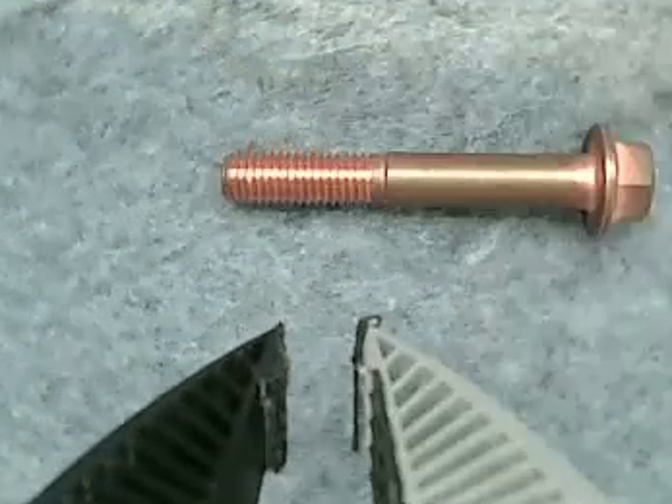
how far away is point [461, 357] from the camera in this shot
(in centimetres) 17.4 cm
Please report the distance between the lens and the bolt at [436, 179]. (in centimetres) 15.7 cm
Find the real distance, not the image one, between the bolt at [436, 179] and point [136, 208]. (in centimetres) 5.7 cm
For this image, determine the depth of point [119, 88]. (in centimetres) 15.9 cm
